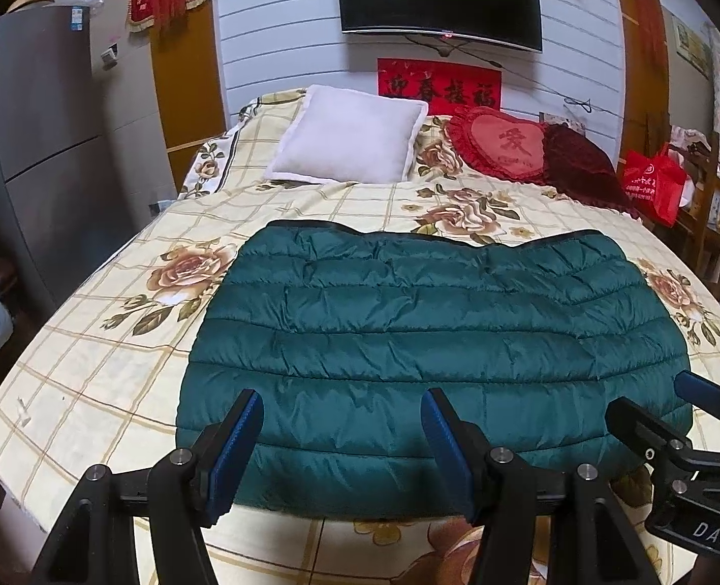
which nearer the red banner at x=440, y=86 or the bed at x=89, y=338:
bed
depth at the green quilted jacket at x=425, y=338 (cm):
19.5
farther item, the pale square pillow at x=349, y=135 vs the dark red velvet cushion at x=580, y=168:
dark red velvet cushion
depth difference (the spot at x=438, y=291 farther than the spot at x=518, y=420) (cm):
7.2
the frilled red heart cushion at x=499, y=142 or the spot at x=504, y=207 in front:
spot at x=504, y=207
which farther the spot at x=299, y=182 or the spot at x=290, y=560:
spot at x=299, y=182
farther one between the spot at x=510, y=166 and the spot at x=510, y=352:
spot at x=510, y=166
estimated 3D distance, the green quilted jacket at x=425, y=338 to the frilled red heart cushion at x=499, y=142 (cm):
108.8
